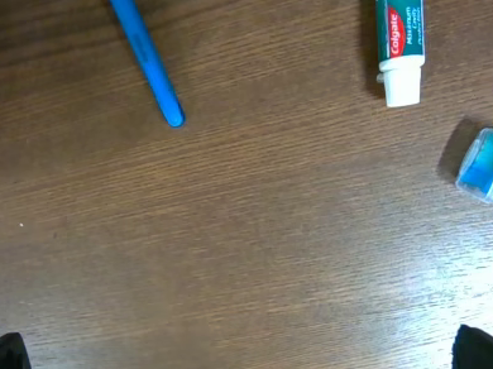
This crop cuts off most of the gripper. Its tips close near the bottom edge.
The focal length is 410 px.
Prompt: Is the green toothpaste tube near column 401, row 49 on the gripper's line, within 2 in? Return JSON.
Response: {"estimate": false}

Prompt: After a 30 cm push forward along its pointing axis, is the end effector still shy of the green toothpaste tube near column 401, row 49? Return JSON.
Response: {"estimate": false}

